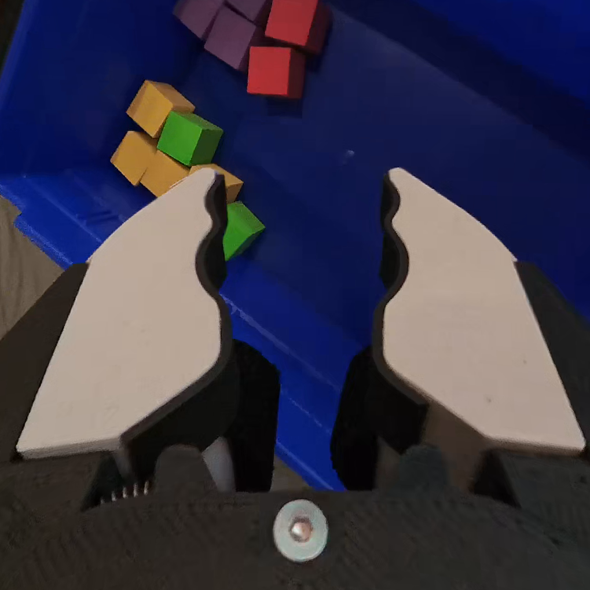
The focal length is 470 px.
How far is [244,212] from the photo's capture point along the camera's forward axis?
28.7 centimetres

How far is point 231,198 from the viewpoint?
11.46 inches

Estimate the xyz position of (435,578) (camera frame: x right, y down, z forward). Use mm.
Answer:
(14, 27, 52)

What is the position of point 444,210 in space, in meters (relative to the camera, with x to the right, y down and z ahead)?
(0.035, -0.021, 0.104)

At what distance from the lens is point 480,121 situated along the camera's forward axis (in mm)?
232

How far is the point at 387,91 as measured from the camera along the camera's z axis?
0.24m

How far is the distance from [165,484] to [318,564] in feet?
0.07

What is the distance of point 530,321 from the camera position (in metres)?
0.08

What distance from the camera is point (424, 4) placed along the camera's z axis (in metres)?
0.22

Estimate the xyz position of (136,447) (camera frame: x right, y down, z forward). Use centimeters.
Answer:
(-2.1, 1.9, 6.8)

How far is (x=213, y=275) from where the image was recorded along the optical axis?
0.10 metres

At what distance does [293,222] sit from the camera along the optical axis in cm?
28.9

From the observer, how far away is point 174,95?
277 millimetres
